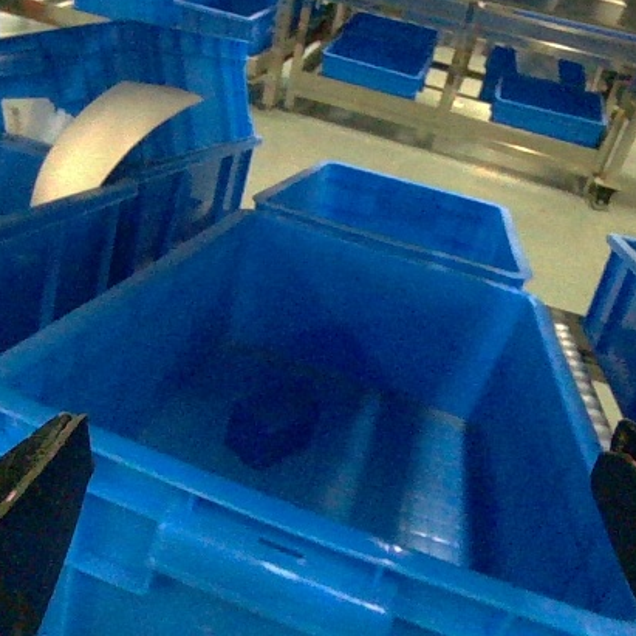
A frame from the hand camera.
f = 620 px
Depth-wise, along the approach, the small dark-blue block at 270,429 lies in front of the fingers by 30cm.
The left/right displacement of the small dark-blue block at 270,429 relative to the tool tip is 3cm to the left.
